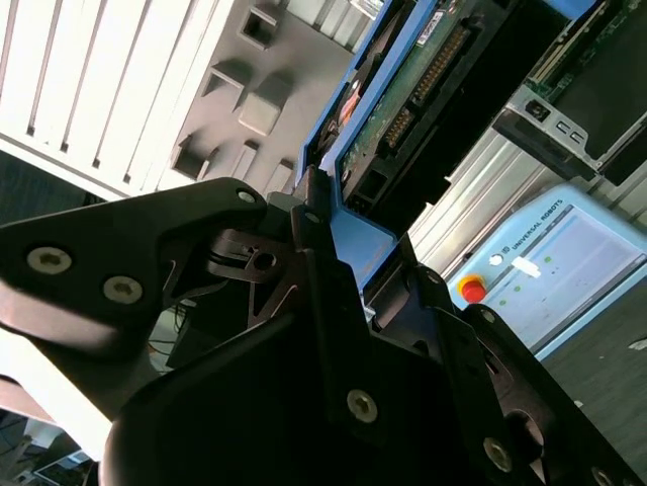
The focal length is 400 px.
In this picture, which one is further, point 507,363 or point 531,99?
point 531,99

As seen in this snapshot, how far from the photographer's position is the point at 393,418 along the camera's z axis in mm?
75

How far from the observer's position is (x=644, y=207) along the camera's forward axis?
0.518 metres

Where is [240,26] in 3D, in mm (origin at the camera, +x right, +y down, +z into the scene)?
(-79, -204, 382)

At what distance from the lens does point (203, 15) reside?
41.4 cm

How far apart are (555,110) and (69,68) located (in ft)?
1.602

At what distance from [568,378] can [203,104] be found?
209.9 cm

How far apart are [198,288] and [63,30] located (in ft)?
1.526

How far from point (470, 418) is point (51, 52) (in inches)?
21.25

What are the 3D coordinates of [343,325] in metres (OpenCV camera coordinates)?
(0.004, 0.018, 0.083)

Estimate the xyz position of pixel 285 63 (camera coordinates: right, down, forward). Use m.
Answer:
(-0.040, -0.190, 0.431)

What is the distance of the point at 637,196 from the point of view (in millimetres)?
511

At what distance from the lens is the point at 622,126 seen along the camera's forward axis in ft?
1.029

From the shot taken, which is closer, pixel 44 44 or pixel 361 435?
pixel 361 435

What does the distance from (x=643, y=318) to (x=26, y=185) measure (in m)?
2.489

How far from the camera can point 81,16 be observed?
416 mm

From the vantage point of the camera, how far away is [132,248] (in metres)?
0.079

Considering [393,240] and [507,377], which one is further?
[393,240]

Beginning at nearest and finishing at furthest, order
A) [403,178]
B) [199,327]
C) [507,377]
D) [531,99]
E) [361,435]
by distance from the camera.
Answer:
1. [361,435]
2. [507,377]
3. [403,178]
4. [531,99]
5. [199,327]

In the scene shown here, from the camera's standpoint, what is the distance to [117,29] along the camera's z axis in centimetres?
42.2

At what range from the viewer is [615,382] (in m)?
1.892

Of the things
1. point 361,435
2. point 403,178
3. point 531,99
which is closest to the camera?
point 361,435

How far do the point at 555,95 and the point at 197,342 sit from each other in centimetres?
116.5
